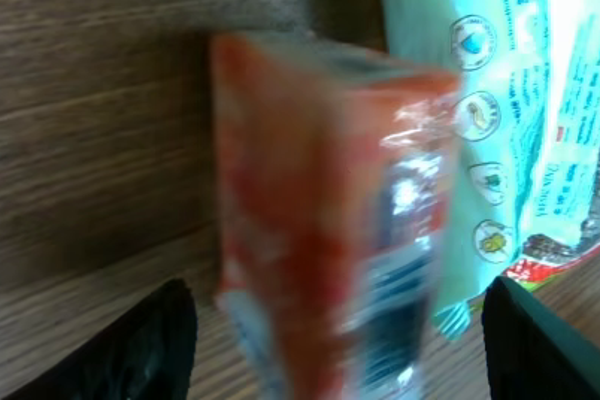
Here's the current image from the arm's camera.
Per the wrist feed, pointing the jaws at the packet seen at (336,147) needs a move up.
